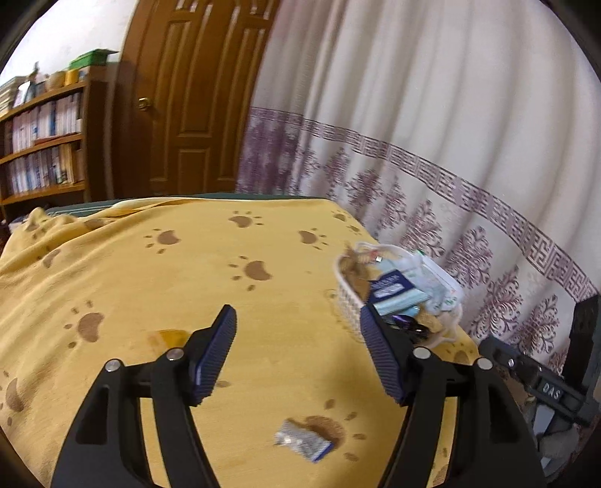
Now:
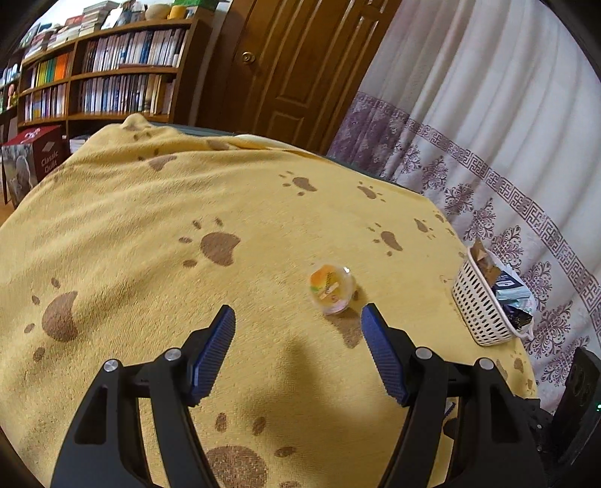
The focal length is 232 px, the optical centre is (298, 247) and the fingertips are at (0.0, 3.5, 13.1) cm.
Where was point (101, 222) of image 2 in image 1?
[19, 324]
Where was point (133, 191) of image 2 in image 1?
[34, 292]
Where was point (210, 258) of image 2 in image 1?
[84, 338]
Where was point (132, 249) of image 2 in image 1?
[39, 340]
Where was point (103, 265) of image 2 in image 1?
[25, 357]
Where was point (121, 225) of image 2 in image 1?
[30, 323]
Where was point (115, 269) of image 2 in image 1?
[31, 359]
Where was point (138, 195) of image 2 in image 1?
[37, 295]
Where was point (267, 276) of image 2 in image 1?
[122, 345]
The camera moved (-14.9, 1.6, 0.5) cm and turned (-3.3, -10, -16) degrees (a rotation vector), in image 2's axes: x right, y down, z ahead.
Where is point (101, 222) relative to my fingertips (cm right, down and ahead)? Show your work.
Same point in image 1: (19, 324)
Lens distortion: too large to triangulate
Depth by eye ≈ 16.3 cm
Right of the camera ≈ -19.1 cm
Down from the camera ≈ -2.5 cm
From the fingertips = (right, down, depth) − fingertips = (-19.1, -2.5, 16.3) − (0.0, 3.5, 13.1) = (-19.1, -6.0, 3.2) cm
Between the fingers? no
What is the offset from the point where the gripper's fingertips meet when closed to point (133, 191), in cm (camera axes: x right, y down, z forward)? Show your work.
Same point in image 1: (34, 292)
Lens distortion: too large to triangulate
Depth by eye ≈ 20.7 cm
Right of the camera ≈ -18.6 cm
Down from the camera ≈ -6.4 cm
From the fingertips = (right, down, depth) − fingertips = (-18.6, -6.4, 20.7) − (0.0, 3.5, 13.1) = (-18.6, -9.9, 7.6) cm
Between the fingers? no
